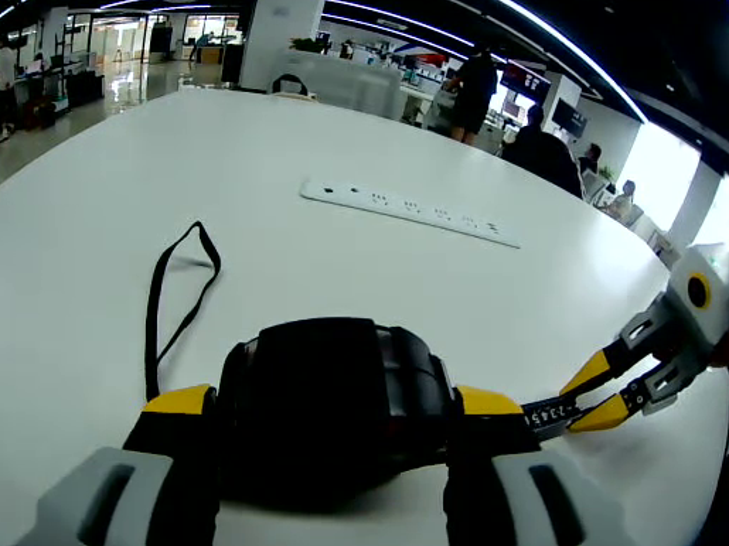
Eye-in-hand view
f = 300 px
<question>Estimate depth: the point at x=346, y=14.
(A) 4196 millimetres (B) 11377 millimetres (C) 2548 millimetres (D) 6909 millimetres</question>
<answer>A</answer>
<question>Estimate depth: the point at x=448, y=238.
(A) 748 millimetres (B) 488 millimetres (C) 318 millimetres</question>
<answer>C</answer>
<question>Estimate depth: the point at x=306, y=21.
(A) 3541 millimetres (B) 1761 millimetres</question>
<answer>A</answer>
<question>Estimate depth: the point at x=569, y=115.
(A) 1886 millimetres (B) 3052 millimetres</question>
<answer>B</answer>
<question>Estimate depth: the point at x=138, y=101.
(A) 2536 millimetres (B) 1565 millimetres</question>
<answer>A</answer>
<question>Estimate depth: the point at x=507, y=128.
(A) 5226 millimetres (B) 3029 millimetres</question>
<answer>B</answer>
